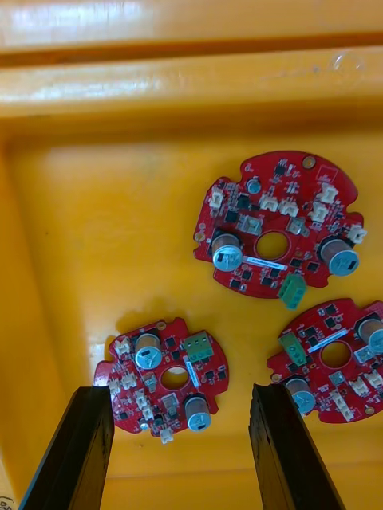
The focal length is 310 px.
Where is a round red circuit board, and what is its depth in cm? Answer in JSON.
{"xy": [285, 181], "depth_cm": 16.3}
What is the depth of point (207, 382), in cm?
21.8
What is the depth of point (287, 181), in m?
0.163
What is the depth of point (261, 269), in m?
0.189
